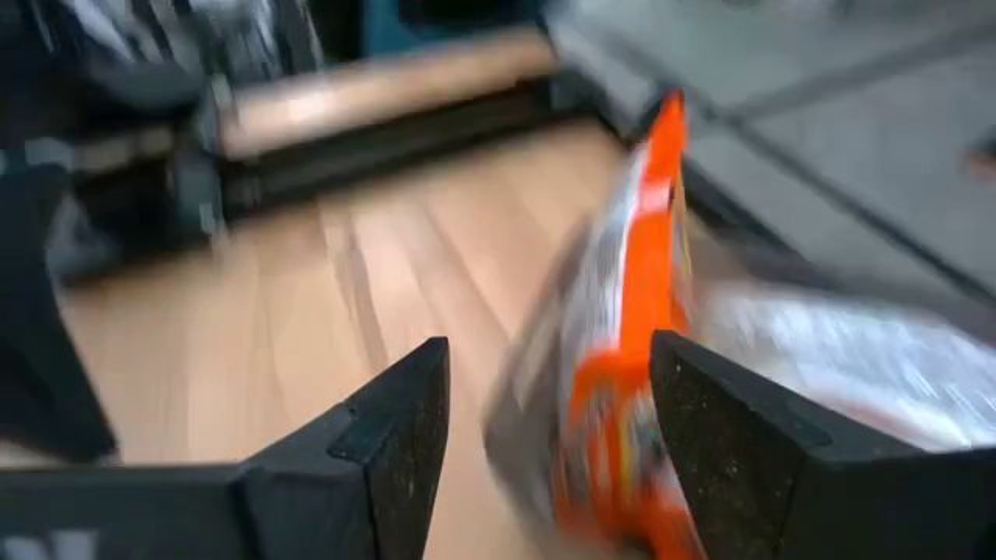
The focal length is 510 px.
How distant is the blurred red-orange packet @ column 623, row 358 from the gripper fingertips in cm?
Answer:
3.3cm
